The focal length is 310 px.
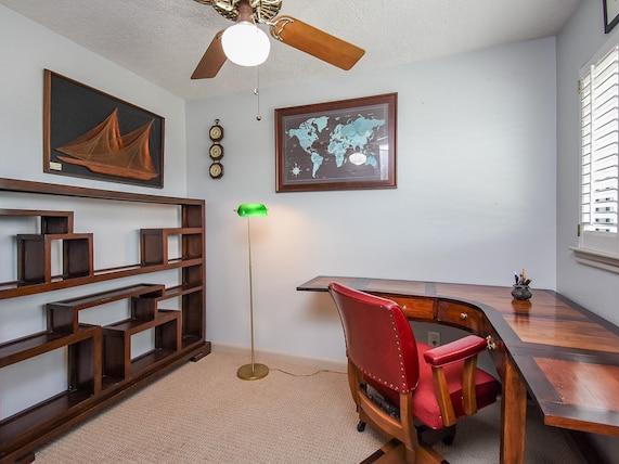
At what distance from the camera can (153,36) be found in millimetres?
2046

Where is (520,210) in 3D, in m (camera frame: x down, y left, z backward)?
(-0.15, -1.45, -2.15)

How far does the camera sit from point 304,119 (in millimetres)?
2696

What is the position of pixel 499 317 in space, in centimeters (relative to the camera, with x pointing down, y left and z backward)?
(40, -90, -149)

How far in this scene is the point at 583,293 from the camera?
1691mm

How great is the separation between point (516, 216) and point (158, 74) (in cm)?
295

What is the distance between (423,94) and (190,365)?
2.94 m

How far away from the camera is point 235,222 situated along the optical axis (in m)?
3.00

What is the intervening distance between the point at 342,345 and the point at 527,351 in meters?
1.72

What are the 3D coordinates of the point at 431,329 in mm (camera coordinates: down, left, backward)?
(726, -917, -2349)

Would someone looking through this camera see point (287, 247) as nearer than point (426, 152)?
No

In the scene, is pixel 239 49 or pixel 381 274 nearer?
pixel 239 49

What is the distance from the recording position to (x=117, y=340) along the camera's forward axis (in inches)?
87.4

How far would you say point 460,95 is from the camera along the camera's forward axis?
229cm

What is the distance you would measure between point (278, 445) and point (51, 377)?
154cm

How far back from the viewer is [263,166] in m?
2.87

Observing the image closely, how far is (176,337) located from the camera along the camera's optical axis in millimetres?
2680

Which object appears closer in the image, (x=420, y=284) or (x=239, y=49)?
(x=239, y=49)

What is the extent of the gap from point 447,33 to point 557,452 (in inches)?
99.6

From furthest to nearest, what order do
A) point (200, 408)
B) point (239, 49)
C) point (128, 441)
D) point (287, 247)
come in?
point (287, 247) > point (200, 408) > point (128, 441) > point (239, 49)

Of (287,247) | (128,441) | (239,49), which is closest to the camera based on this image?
(239,49)

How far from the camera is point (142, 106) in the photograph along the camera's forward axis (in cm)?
268

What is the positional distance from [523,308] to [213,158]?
107 inches
